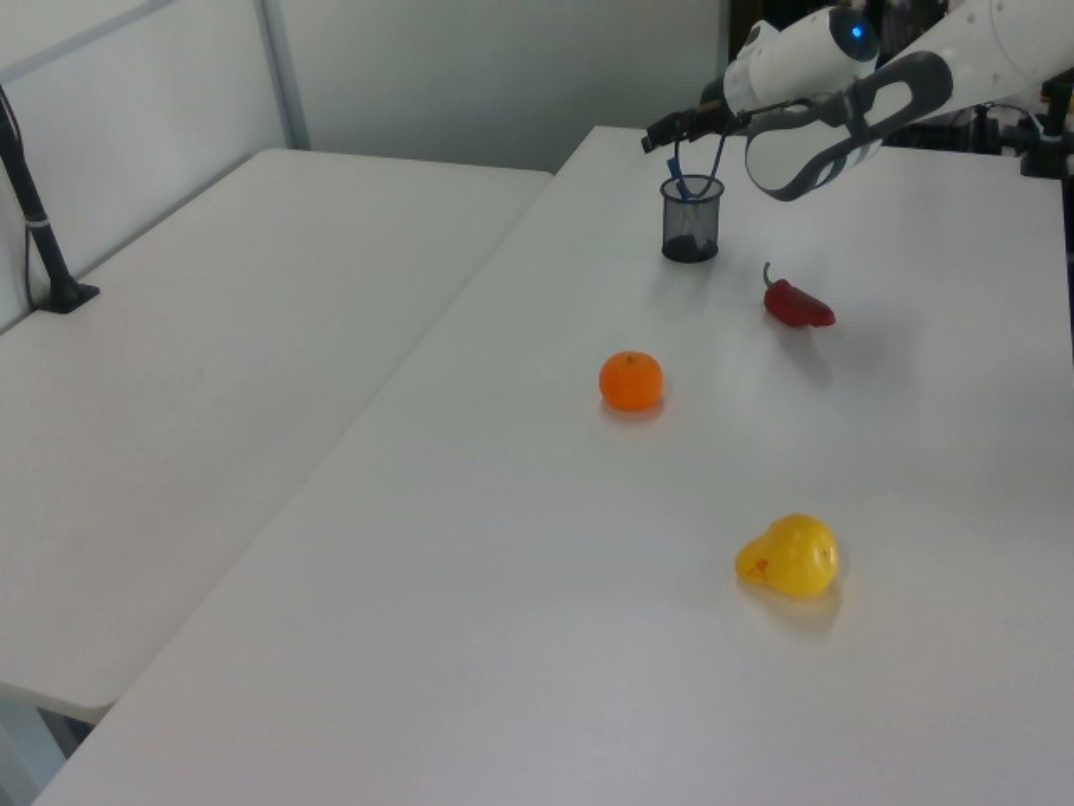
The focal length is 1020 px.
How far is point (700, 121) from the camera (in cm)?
132.4
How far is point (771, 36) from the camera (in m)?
1.28
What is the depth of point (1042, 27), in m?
0.93
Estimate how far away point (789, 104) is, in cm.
122.4
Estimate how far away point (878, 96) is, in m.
1.04
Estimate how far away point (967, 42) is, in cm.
98.0
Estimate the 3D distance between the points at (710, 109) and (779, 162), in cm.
20.2
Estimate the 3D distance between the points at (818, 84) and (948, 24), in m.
0.19
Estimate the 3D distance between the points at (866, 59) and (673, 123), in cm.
26.6
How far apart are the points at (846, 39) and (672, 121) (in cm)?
25.9
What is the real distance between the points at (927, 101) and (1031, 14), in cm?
11.6
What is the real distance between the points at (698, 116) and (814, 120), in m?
0.25
